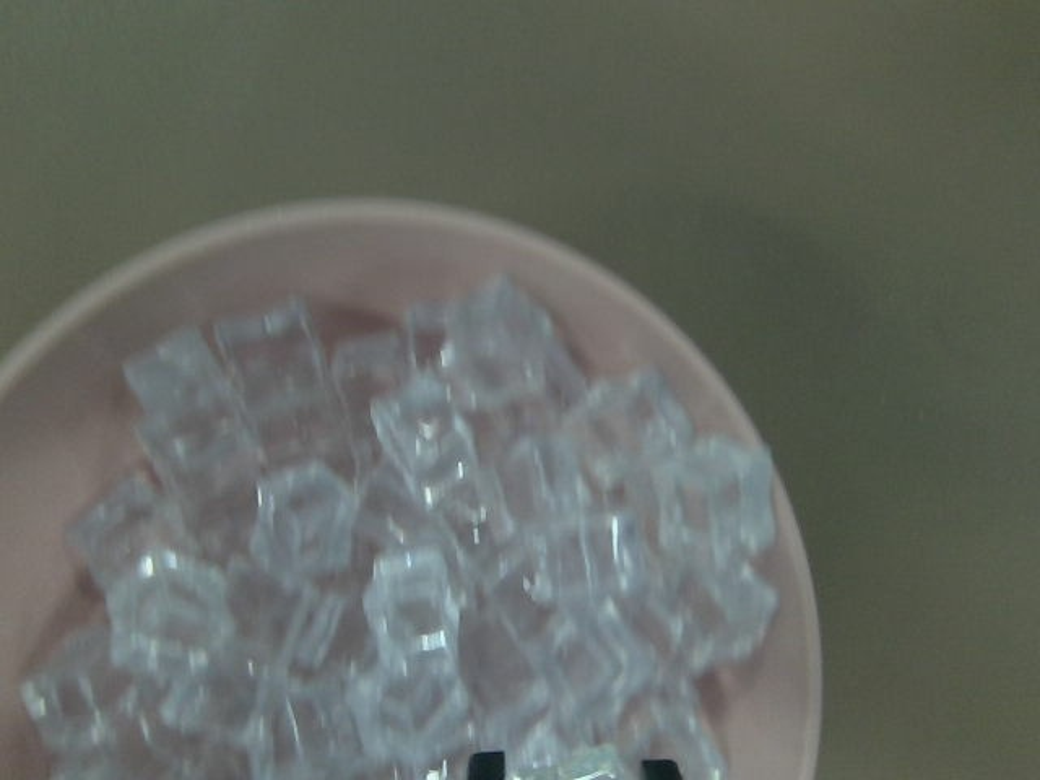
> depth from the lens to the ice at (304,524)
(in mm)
about 210 mm
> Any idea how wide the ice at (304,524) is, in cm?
about 2.5 cm
